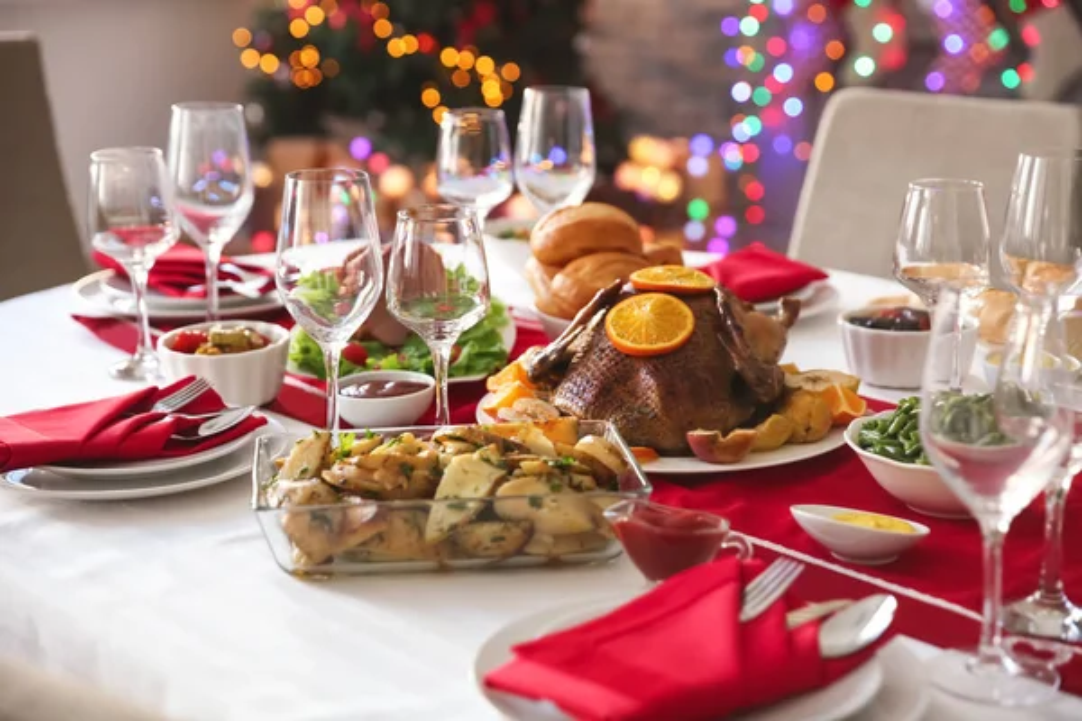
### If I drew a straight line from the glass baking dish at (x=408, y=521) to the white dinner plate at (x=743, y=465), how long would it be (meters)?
The 3D distance between the glass baking dish at (x=408, y=521) and the white dinner plate at (x=743, y=465) comes to 0.29 m.

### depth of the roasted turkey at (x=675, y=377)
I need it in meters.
The depth of the roasted turkey at (x=675, y=377) is 1.61 m.

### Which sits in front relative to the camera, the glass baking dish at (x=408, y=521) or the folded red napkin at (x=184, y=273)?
Of the glass baking dish at (x=408, y=521) and the folded red napkin at (x=184, y=273), the camera is closer to the glass baking dish.

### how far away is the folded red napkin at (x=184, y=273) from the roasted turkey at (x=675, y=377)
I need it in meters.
The vector from the roasted turkey at (x=675, y=377) to the folded red napkin at (x=184, y=273) has a length of 0.68 m.

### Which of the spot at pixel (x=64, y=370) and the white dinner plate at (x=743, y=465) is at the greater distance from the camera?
Checking the spot at pixel (x=64, y=370) against the white dinner plate at (x=743, y=465), the farther from the camera turns out to be the spot at pixel (x=64, y=370).

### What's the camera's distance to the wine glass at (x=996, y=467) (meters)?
The wine glass at (x=996, y=467) has a depth from the camera of 1.25 m.

